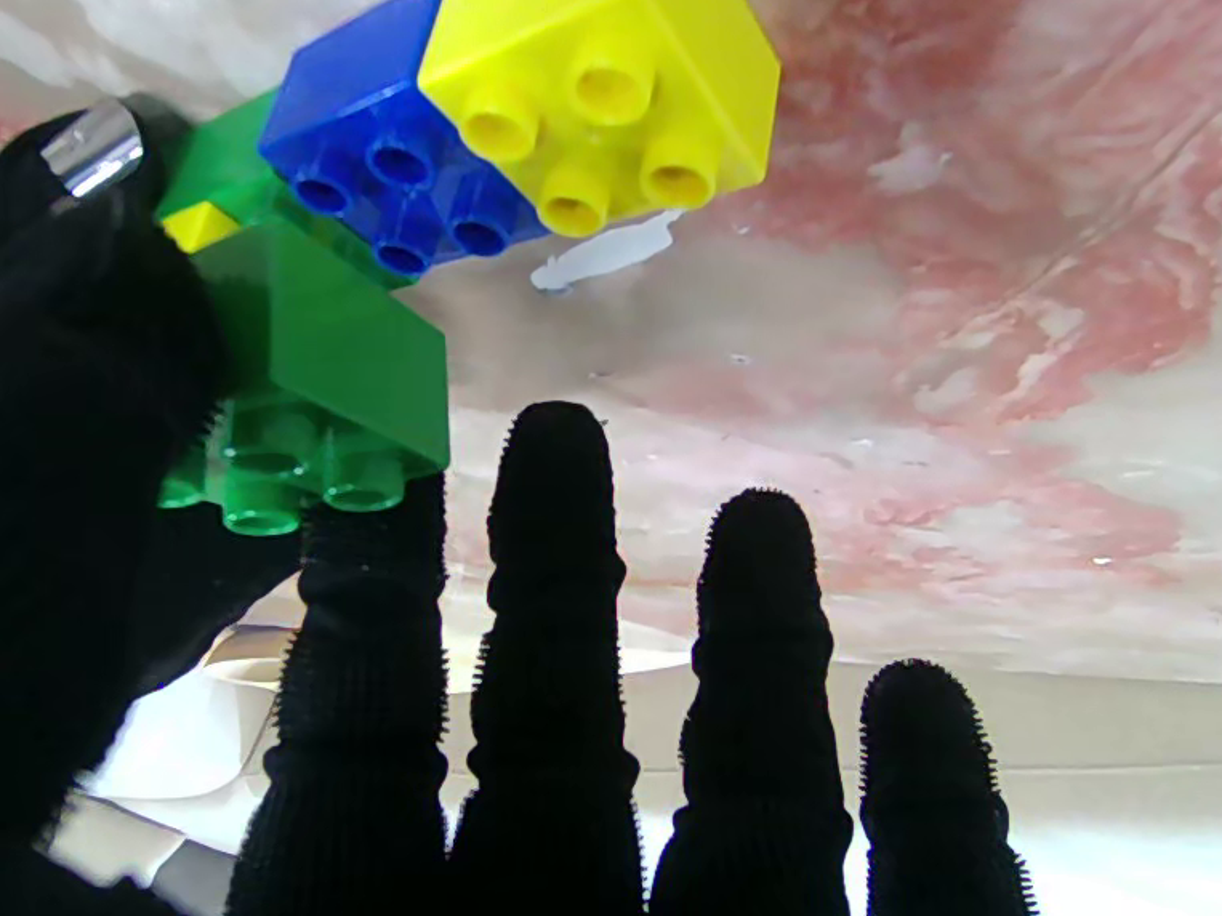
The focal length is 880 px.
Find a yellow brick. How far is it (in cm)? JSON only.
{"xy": [599, 74], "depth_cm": 10.1}
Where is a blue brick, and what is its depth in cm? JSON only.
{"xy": [378, 167], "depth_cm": 12.2}
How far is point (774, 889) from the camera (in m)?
0.111
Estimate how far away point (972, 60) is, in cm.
11.4
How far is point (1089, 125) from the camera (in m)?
0.120
